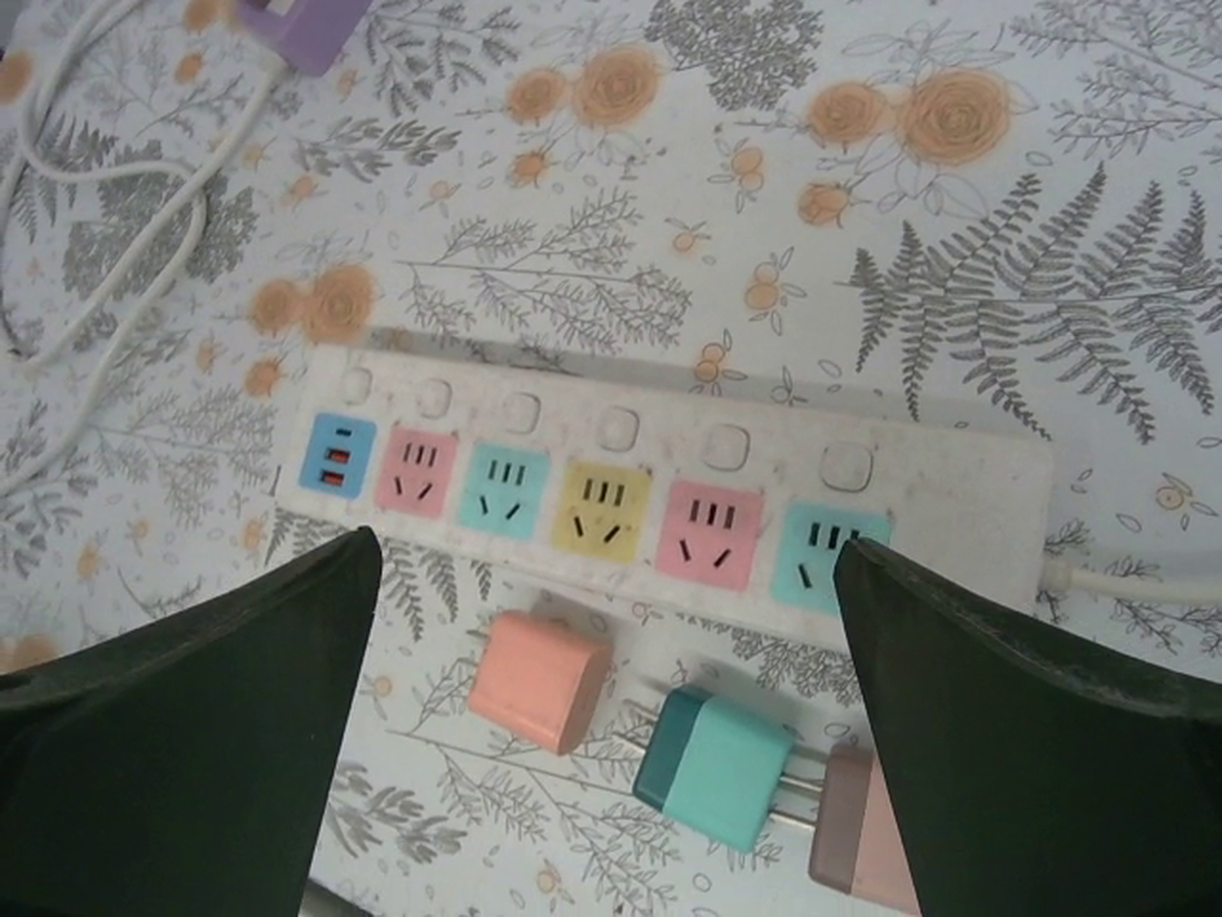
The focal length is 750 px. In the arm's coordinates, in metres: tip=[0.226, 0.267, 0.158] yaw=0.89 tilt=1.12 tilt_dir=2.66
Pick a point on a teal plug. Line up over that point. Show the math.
Teal plug: at (715, 759)
Spot straight below the gripper: (738, 578)
Gap right in the picture ≈ -0.010 m
Gap up in the picture ≈ -0.059 m
Picture right, in the arm's axes = (cos(yaw), sin(yaw)) = (cos(0.89), sin(0.89)) = (0.629, 0.777)
Picture up, in the arm's axes = (-sin(yaw), cos(yaw)) = (-0.777, 0.629)
Move = gap right × picture right + gap up × picture up = -0.010 × (0.629, 0.777) + (-0.059) × (-0.777, 0.629) = (0.040, -0.045) m
Target = tip + move = (0.226, 0.267) + (0.040, -0.045) = (0.266, 0.222) m
Distance to move = √(0.040² + (-0.045)²) = 0.060 m
Already lined up (within 0.02 m)? 0.060 ≥ 0.02, so no
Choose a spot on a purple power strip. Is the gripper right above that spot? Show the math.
Purple power strip: at (312, 29)
Spot straight below the gripper: (738, 578)
Gap right in the picture ≈ -0.222 m
Gap up in the picture ≈ 0.291 m
Picture right, in the arm's axes = (cos(yaw), sin(yaw)) = (cos(0.89), sin(0.89)) = (0.629, 0.777)
Picture up, in the arm's axes = (-sin(yaw), cos(yaw)) = (-0.777, 0.629)
Move = gap right × picture right + gap up × picture up = -0.222 × (0.629, 0.777) + 0.291 × (-0.777, 0.629) = (-0.366, 0.011) m
Target = tip + move = (0.226, 0.267) + (-0.366, 0.011) = (-0.140, 0.278) m
Distance to move = √((-0.366)² + 0.011²) = 0.366 m
Lined up (within 0.02 m)? 0.366 ≥ 0.02, so no
